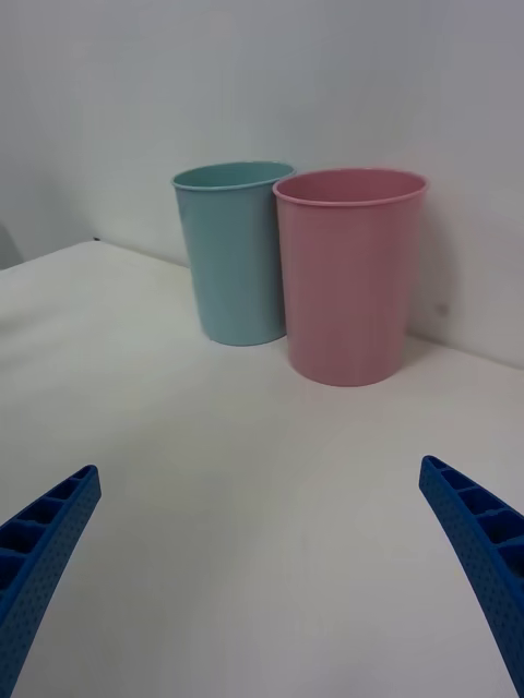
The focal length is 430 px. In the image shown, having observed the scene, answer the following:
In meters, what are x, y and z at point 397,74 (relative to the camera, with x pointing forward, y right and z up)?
(0.470, 0.156, 0.308)

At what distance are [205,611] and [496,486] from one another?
10.84 inches

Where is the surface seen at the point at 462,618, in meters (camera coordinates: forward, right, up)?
(0.300, 0.145, -0.189)

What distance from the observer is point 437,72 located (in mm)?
445

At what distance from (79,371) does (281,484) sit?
1.136 ft

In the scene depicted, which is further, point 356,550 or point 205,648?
point 356,550

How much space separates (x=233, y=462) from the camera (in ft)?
1.440

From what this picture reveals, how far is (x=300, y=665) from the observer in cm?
28.4

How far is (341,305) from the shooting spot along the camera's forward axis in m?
0.467

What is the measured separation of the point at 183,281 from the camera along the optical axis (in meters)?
0.830

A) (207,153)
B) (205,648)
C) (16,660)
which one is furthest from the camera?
(207,153)

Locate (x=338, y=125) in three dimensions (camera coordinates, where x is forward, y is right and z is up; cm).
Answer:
(54.0, 10.3, 28.8)

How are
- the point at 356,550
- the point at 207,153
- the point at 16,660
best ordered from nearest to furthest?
the point at 16,660 → the point at 356,550 → the point at 207,153

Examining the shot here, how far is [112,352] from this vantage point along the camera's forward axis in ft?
2.076

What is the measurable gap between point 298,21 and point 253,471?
1.738 feet

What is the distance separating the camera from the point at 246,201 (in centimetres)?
50.0

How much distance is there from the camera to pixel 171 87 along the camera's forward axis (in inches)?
27.28

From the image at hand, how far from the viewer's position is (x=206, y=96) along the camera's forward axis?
657 millimetres

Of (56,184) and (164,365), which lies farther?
(56,184)

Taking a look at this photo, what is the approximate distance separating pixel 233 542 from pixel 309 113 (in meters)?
0.522

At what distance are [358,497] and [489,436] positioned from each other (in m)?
0.162

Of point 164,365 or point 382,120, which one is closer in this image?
point 382,120

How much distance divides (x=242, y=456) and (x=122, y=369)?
243 millimetres
